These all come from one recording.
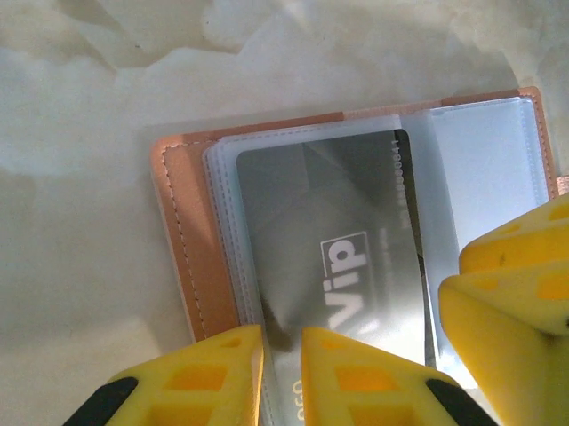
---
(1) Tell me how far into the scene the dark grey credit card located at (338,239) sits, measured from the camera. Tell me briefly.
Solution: Roughly 10.0 centimetres from the viewpoint.
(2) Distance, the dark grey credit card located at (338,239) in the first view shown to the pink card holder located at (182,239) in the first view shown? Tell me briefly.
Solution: About 4.3 centimetres.
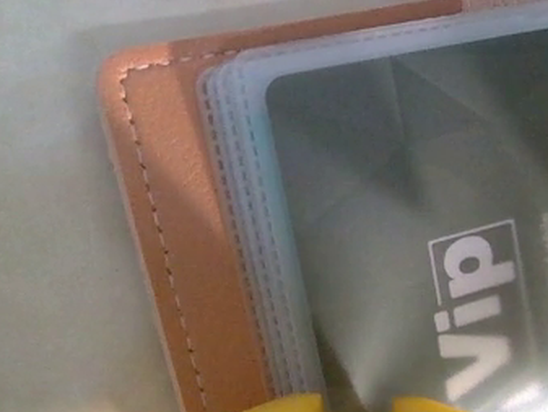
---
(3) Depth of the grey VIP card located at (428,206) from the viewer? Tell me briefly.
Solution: Looks like 9.4 centimetres.
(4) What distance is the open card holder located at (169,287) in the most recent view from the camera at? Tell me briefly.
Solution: About 9.3 centimetres.
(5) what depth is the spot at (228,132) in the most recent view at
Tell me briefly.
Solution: Roughly 8.9 centimetres from the viewpoint.
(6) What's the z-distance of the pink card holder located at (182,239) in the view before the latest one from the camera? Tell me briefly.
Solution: 9.2 centimetres, roughly.
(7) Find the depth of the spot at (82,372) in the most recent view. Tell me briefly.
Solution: That's 9.3 centimetres.
